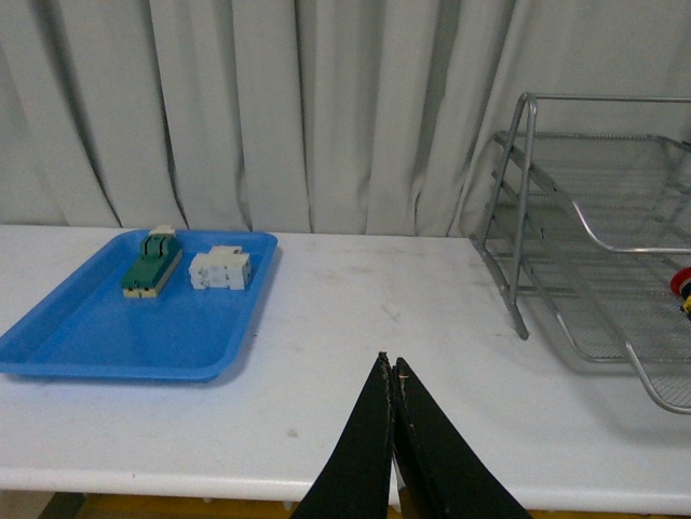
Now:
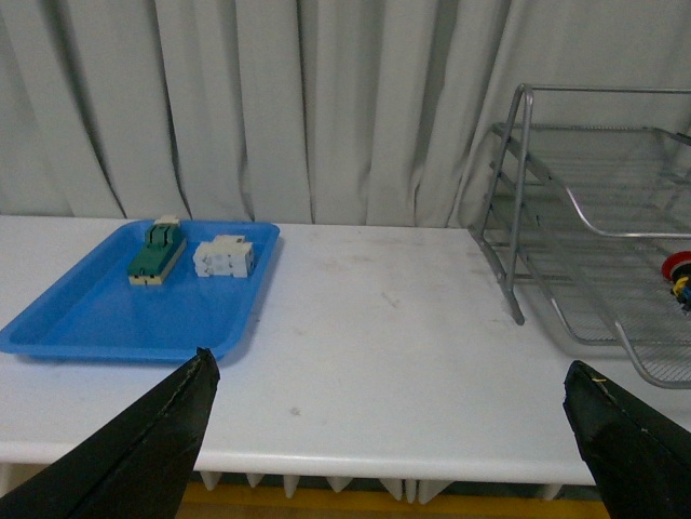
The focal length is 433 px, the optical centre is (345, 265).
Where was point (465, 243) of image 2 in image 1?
[467, 253]
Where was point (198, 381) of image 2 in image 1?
on the gripper
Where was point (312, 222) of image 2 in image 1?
[311, 231]
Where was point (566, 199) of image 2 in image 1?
[571, 211]
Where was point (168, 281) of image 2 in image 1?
[163, 294]
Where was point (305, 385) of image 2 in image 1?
[302, 404]
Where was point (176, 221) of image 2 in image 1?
[172, 231]
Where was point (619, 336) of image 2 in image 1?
[628, 356]
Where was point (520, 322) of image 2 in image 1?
[525, 337]
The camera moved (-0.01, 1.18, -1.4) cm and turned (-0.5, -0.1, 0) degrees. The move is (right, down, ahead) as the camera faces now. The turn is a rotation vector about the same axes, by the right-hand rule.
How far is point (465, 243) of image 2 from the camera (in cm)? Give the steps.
Same point in image 1: (467, 253)
Lens distortion: small
With the camera's turn undone = (467, 253) rotated by (0.5, 0.1, 0) degrees = (468, 249)
Disparity in y = 249 - 243 = 6 px, too small to triangulate
Depth by eye: about 72.0 cm
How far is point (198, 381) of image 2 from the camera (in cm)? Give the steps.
Same point in image 1: it moves with the camera, so can't triangulate
Depth by eye: about 8.9 cm
